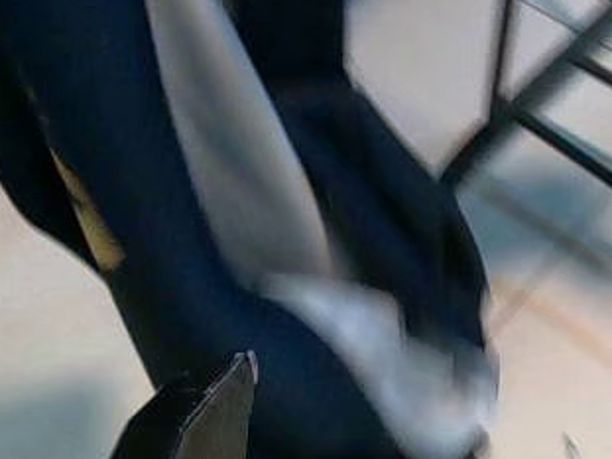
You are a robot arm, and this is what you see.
| camera range gap the surface at (575, 440) over the surface at (217, 458) (millimetres) | 630 |
| camera range gap the surface at (530, 326) over the surface at (164, 398) (millimetres) | 693 |
| the surface at (538, 290) camera range (millimetres) | 805 |
| camera range to the surface at (524, 327) (millimetres) | 788 |
| dist the surface at (530, 326) to the surface at (538, 290) (millimetres) | 42 |
| the surface at (485, 109) camera range (millimetres) | 891 |
